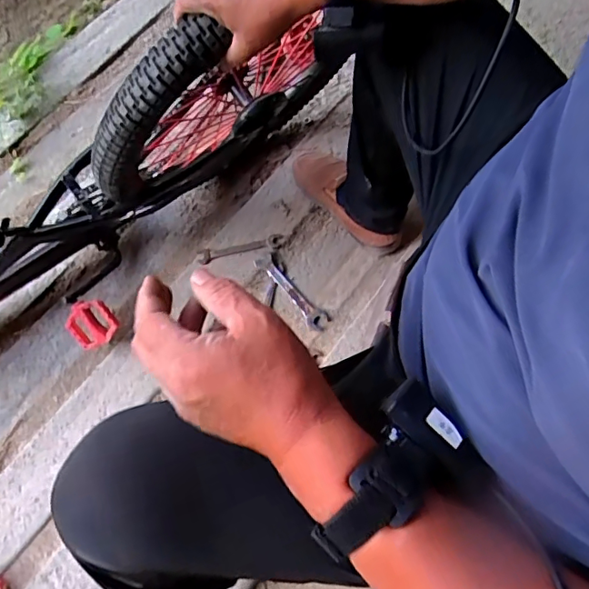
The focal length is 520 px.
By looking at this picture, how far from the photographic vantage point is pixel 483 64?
50.1cm

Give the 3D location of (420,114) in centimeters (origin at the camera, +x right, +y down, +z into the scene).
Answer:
(13.4, -19.2, 54.8)

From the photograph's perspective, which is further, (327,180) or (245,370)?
(327,180)

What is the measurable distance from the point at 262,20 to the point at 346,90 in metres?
0.609

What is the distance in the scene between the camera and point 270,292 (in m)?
0.919

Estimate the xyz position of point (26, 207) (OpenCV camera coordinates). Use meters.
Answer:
(-0.519, -0.168, 1.001)

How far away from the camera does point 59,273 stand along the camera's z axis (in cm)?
93.0

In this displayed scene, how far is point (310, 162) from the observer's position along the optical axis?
99.2 cm

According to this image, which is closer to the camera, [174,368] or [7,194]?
[174,368]

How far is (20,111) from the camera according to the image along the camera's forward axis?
107.6 centimetres

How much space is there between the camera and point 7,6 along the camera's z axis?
4.233 feet

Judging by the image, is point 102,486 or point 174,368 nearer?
point 174,368

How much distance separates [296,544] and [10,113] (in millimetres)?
1066

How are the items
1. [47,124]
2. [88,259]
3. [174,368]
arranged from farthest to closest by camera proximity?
[47,124], [88,259], [174,368]

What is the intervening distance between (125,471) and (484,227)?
279 mm

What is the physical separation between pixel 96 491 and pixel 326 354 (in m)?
0.562

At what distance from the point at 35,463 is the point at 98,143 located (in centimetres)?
52.0

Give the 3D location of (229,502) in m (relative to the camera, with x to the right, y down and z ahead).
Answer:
(-0.046, 0.147, 0.365)

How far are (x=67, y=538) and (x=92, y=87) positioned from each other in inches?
40.14

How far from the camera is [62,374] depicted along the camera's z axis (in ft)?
2.790

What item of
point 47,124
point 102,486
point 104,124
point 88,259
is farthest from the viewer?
point 47,124

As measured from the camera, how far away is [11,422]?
834mm

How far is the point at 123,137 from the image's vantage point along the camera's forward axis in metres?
0.596
